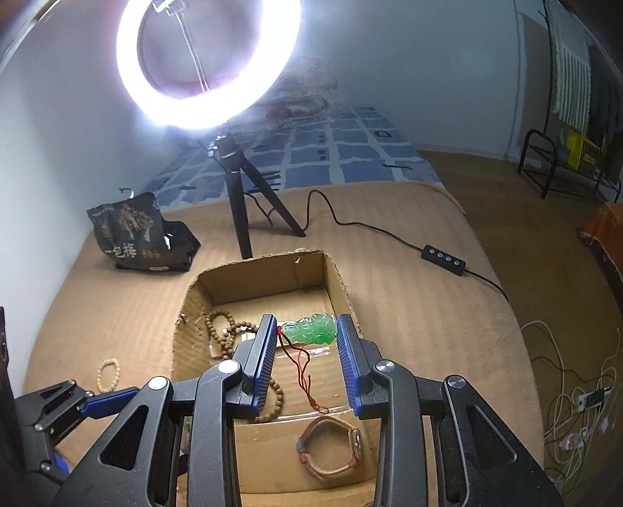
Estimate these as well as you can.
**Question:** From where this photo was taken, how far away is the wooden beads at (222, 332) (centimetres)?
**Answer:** 26.4cm

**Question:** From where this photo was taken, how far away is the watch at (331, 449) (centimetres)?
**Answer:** 16.5cm

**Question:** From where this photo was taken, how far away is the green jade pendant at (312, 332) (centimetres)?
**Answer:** 11.7cm

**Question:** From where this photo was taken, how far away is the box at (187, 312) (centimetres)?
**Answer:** 23.6cm

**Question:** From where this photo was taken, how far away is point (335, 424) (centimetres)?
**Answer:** 18.2cm

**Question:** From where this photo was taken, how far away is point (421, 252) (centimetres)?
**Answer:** 32.5cm

